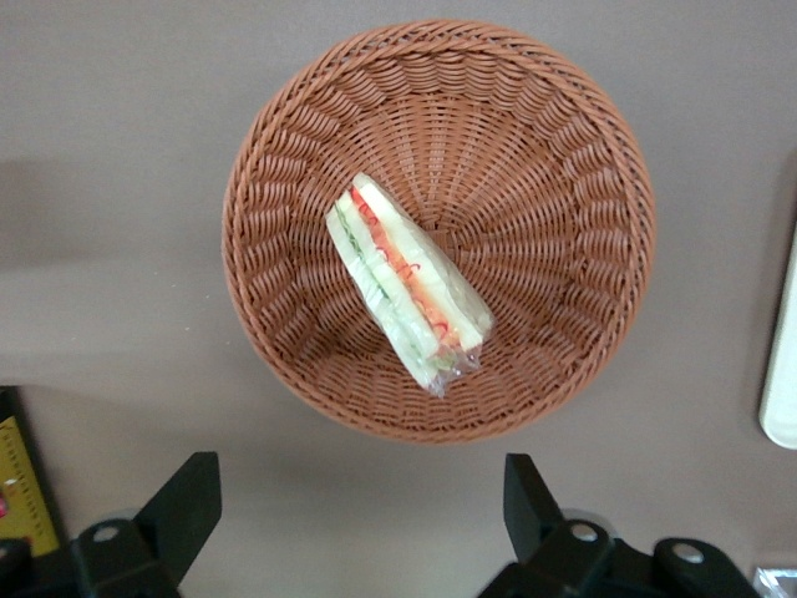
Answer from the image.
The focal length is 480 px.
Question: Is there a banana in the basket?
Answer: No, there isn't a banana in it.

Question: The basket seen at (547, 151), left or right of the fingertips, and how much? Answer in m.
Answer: right: 0.116 m

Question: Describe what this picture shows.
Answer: Seen from above, a wrapped sandwich lies in a round brown wicker basket on a grey surface, with black gripper parts at the bottom and other objects partly in view at the edges.

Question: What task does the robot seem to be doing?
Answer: It seems to be putting a wrapped sandwich into a basket or taking it out.

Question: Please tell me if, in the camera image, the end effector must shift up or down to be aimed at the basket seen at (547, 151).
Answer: up

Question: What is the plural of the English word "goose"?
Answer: The plural of "goose" is "geese".

